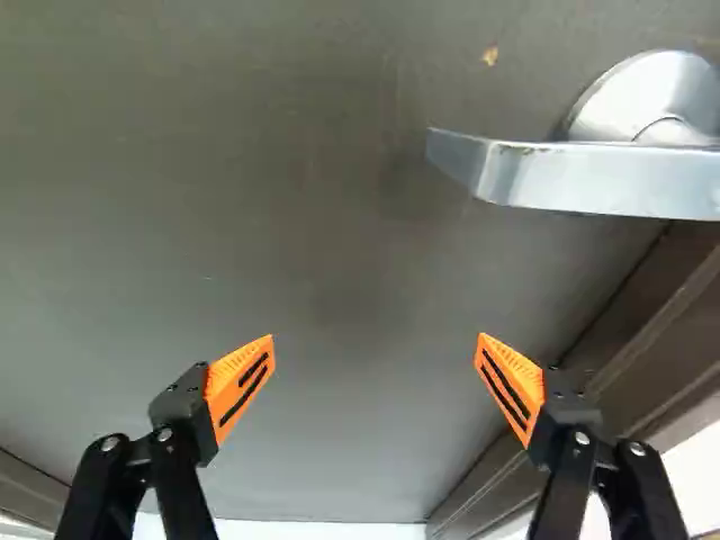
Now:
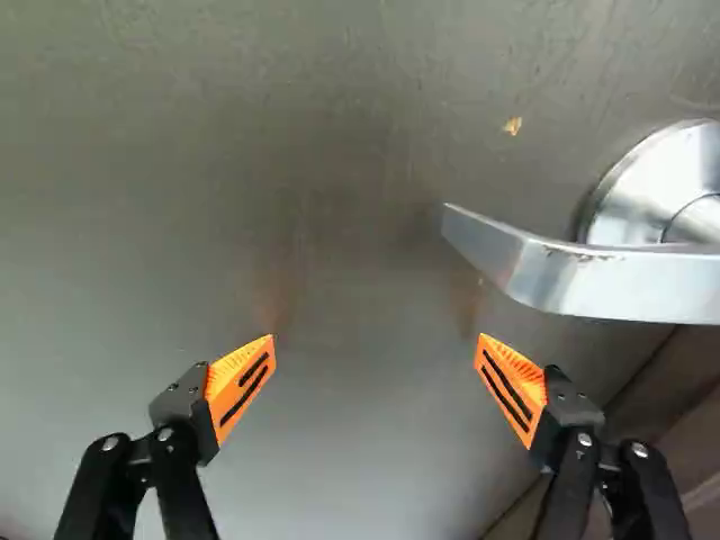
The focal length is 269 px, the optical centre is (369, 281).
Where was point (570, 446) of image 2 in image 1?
on the gripper
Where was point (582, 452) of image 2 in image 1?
on the gripper
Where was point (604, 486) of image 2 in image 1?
on the gripper
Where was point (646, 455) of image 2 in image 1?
on the gripper
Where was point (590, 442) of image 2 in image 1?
on the gripper
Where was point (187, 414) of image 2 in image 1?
on the gripper
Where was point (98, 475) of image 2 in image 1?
on the gripper
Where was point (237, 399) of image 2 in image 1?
on the gripper
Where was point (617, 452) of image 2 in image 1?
on the gripper
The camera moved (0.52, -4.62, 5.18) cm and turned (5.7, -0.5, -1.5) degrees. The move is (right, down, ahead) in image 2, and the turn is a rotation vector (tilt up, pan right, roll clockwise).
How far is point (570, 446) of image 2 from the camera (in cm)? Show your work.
In image 1: it moves with the camera, so can't triangulate
Estimated depth ≈ 9.8 cm
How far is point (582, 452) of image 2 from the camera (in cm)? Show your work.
In image 1: it moves with the camera, so can't triangulate
Estimated depth ≈ 9.5 cm
